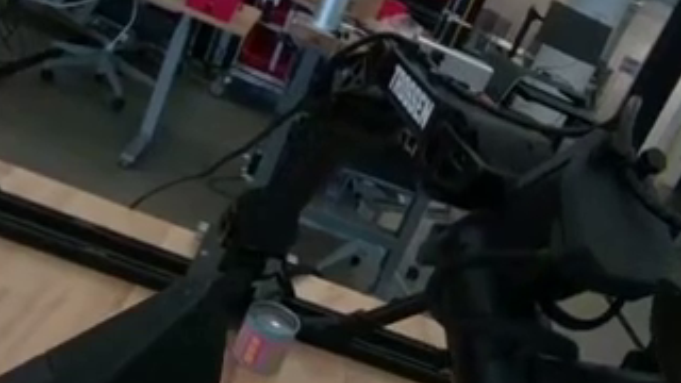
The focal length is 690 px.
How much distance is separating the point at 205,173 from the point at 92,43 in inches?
53.00

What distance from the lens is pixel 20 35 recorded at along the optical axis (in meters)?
4.102

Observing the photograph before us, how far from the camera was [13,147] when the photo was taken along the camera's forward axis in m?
2.982

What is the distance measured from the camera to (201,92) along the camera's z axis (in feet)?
15.228

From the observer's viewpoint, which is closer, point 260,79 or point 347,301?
point 347,301

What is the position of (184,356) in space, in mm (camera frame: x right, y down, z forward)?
(-20, 21, 89)

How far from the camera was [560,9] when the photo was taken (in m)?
4.250

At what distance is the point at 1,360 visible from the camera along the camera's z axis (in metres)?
0.677

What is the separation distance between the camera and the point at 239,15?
9.930 ft

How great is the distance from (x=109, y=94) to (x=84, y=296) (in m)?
3.320

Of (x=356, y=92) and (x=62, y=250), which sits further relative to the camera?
(x=62, y=250)

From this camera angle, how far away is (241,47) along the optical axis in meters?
4.524

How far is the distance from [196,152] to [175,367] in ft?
12.232

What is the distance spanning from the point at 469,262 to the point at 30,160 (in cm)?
291.7

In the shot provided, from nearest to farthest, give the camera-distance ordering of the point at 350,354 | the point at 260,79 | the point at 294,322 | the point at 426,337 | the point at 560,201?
1. the point at 560,201
2. the point at 294,322
3. the point at 350,354
4. the point at 426,337
5. the point at 260,79

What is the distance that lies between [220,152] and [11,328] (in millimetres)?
3142

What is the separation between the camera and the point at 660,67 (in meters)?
0.767

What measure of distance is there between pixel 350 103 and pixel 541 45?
398.9 cm

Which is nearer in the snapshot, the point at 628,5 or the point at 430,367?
the point at 430,367

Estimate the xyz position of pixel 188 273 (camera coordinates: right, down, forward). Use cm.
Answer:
(-19.6, 10.6, 91.3)

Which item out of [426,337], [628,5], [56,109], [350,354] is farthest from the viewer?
[628,5]

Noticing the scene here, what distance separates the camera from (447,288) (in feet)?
1.209

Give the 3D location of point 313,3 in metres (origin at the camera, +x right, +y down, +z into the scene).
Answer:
(-0.091, -0.676, 2.486)
